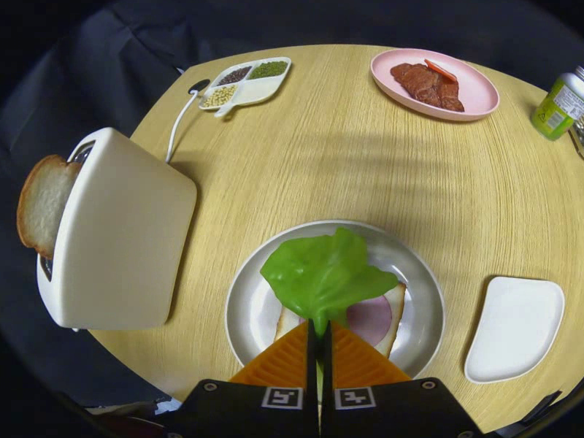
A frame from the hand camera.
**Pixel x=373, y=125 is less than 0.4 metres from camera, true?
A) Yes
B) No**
A) Yes

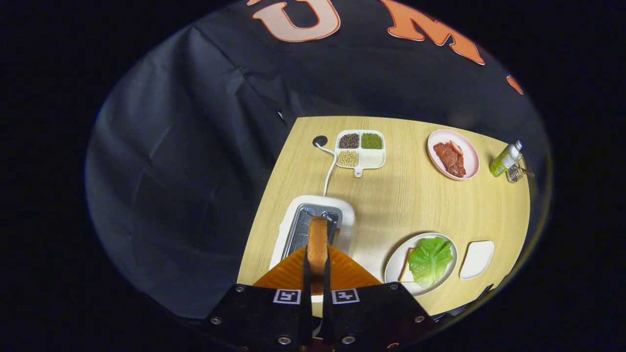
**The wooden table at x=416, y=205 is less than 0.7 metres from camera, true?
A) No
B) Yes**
B) Yes

